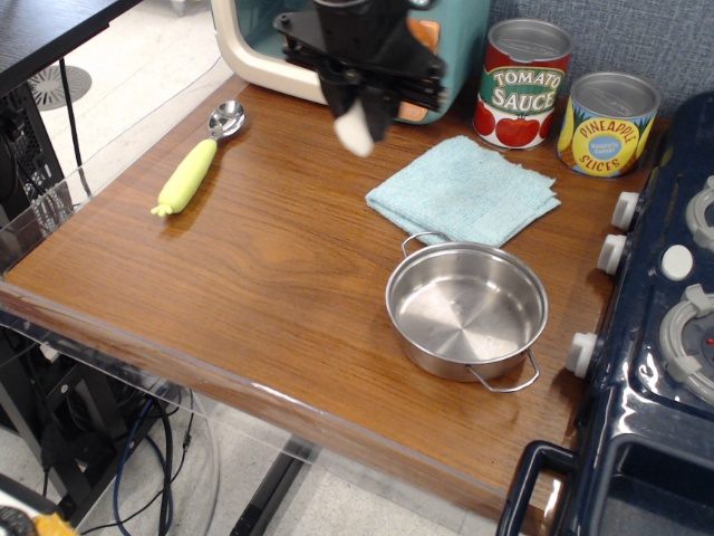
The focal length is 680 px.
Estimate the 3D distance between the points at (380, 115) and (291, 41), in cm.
6.6
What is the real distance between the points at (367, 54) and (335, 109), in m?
0.059
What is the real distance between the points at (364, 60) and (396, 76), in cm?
2.4
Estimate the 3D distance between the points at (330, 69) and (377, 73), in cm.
2.8
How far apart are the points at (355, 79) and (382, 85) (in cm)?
2.2
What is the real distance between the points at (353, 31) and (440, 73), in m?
0.049
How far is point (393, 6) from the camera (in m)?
0.348
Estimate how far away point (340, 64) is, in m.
0.358
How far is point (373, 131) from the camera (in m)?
0.400
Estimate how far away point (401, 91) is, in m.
0.368
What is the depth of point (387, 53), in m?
0.355
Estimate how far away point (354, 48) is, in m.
0.346
